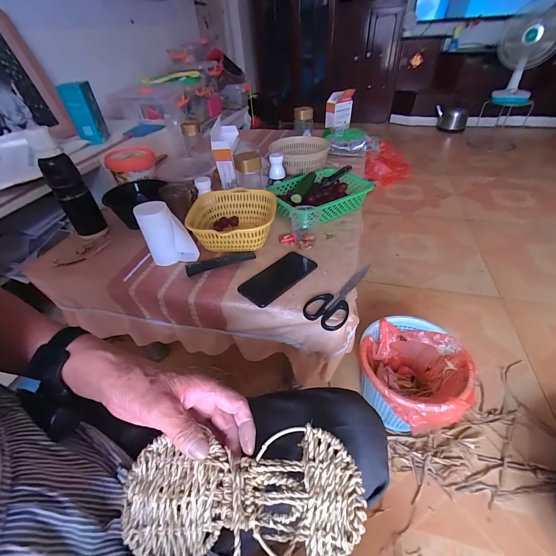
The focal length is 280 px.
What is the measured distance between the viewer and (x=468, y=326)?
988mm

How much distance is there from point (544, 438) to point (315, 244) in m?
0.759

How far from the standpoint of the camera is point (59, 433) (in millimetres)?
275

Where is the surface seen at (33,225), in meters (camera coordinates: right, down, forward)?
(-0.703, -0.151, 0.818)

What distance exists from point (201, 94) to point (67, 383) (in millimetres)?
1628

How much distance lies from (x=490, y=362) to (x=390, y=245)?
0.617 m

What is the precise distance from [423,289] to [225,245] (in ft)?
2.866

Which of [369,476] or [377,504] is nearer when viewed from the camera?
[369,476]

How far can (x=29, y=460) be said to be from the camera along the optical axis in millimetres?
239

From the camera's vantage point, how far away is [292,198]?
750 millimetres

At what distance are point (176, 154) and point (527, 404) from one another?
56.80 inches

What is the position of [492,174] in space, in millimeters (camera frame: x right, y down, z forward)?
(1326, -638, 1757)

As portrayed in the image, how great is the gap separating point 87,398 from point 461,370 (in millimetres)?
735

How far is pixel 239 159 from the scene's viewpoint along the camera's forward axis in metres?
0.713

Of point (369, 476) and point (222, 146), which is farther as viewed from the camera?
point (222, 146)

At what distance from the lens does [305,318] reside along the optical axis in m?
0.506

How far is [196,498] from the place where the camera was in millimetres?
258

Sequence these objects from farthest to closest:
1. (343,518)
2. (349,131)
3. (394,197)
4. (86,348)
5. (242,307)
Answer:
(394,197) > (349,131) > (242,307) > (86,348) > (343,518)

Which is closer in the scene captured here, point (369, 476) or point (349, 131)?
point (369, 476)

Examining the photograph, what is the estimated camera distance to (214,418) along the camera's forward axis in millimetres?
305

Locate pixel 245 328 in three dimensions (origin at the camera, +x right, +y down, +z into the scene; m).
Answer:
(-0.064, 0.100, 0.569)

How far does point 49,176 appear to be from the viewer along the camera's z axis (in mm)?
622

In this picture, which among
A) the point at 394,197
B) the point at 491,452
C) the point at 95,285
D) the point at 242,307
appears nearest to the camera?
the point at 242,307
